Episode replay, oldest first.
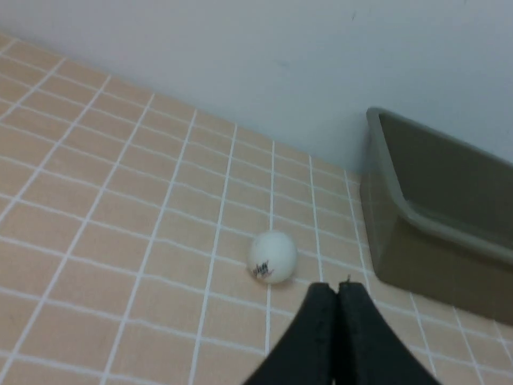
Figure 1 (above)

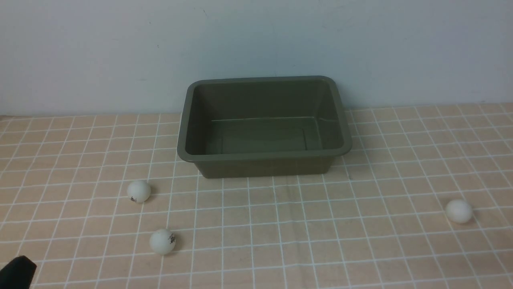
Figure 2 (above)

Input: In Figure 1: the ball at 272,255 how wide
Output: 1.5 inches.
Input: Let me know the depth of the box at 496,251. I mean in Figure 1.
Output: 15.8 inches.
